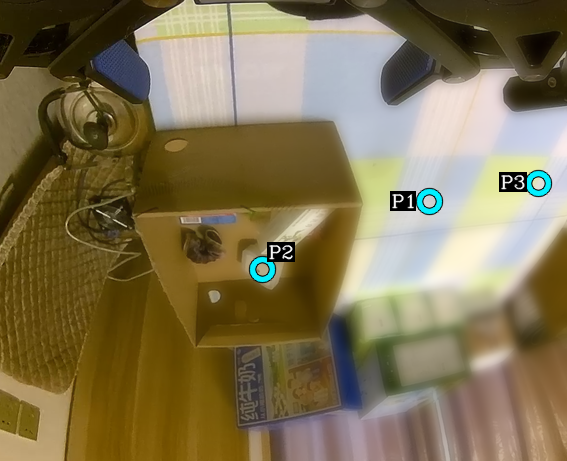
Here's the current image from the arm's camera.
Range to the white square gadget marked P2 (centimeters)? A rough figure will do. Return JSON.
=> {"answer_cm": 55}
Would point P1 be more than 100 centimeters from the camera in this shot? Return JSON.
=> {"answer": false}
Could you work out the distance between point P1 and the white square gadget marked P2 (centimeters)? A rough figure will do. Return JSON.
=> {"answer_cm": 28}
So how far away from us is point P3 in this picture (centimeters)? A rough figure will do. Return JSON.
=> {"answer_cm": 53}
